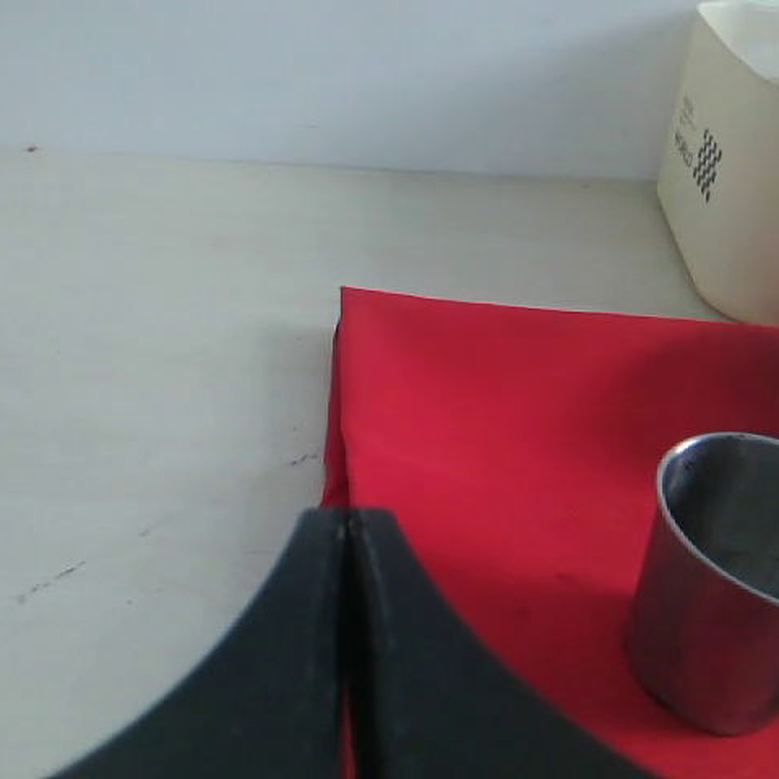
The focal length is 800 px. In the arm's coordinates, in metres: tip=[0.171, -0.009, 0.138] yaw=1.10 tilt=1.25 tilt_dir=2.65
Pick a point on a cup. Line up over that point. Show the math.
Cup: pixel (744, 586)
Going straight down, the gripper lands: below the image
Offset right in the image ≈ 0.118 m
Offset up in the image ≈ 0.063 m
Image right, in the arm's axes = (cos(yaw), sin(yaw)) = (cos(1.10), sin(1.10)) = (0.454, 0.891)
Image up, in the arm's axes = (-sin(yaw), cos(yaw)) = (-0.891, 0.454)
Move = offset right × image right + offset up × image up = 0.118 × (0.454, 0.891) + 0.063 × (-0.891, 0.454) = (-0.003, 0.134) m
Goal = tip + move = (0.171, -0.009) + (-0.003, 0.134) = (0.168, 0.125) m
Length of the move = √((-0.003)² + 0.134²) = 0.134 m
Lined up already (within 0.02 m)? 0.134 ≥ 0.02, so no
